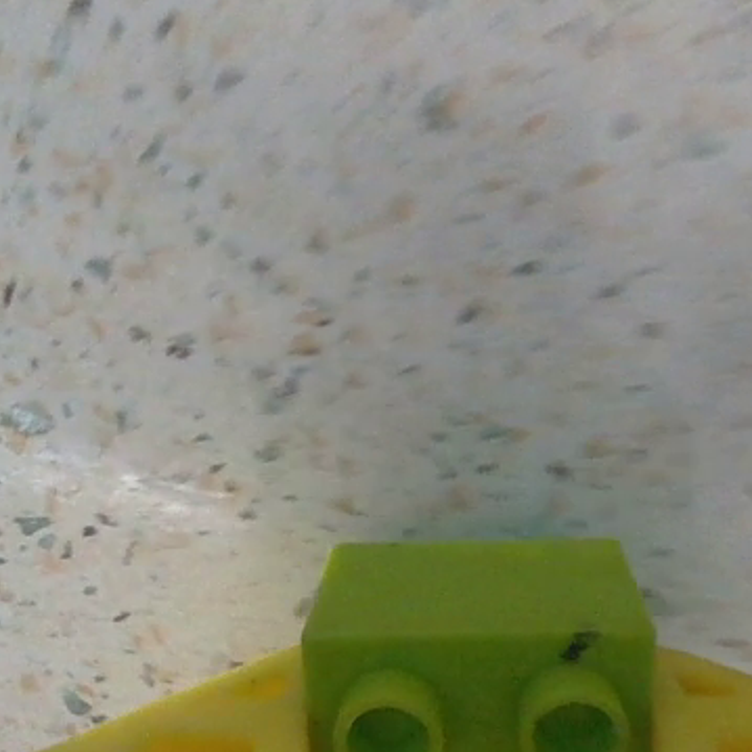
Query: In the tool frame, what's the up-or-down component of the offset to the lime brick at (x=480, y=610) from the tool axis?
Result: 1.8cm up in the tool frame.
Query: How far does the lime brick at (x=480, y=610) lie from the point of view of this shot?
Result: About 7.9cm from the camera.
